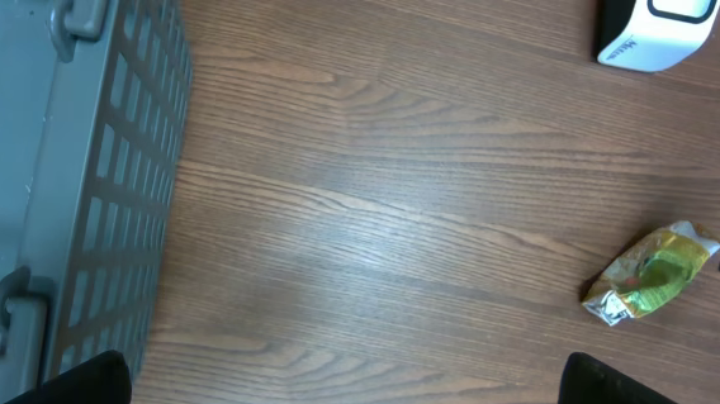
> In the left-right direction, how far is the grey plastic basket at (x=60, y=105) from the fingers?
11.7 cm left
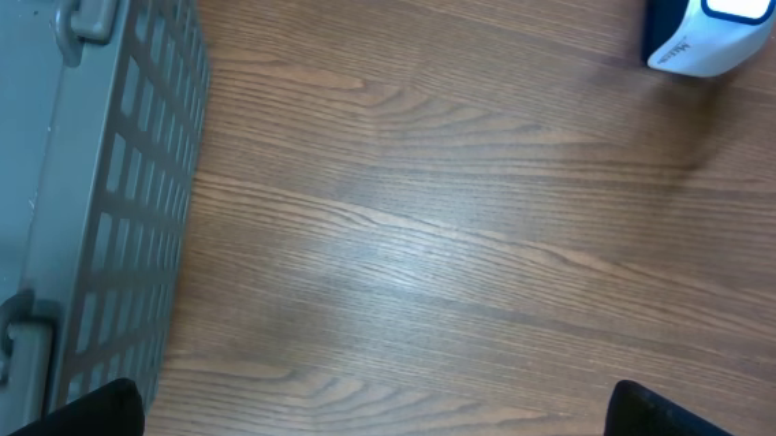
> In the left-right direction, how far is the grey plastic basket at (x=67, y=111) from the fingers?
11.7 cm left
